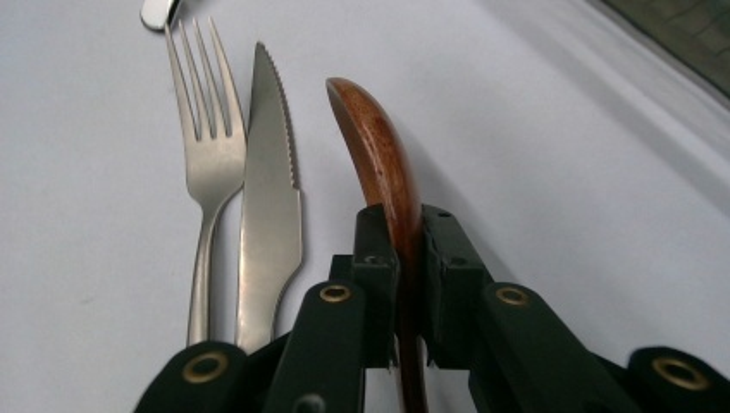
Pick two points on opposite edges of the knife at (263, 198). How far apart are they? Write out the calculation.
Real size ≈ 2.0 cm
Endpoints: (244, 198), (299, 200)
Size in the image = √((299 - 244)² + (200 - 198)²) = 55 px
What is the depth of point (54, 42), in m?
0.168
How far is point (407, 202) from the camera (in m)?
0.087
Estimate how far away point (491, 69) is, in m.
0.138
